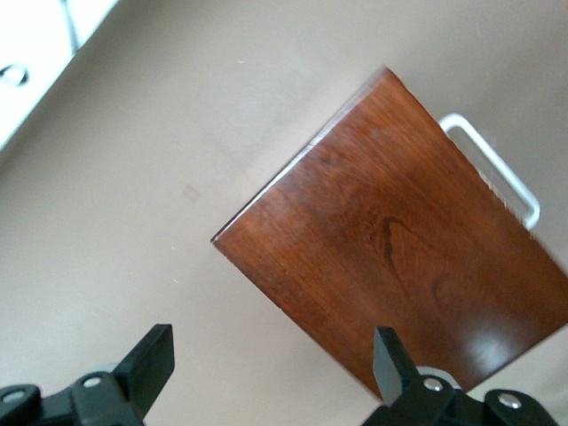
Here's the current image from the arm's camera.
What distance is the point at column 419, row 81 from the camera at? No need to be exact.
52 cm
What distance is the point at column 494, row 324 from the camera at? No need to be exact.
38 cm
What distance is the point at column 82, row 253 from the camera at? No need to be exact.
63 cm
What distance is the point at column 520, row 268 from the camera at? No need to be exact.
36 cm
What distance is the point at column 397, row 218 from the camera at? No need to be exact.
36 cm
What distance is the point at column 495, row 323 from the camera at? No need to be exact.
38 cm
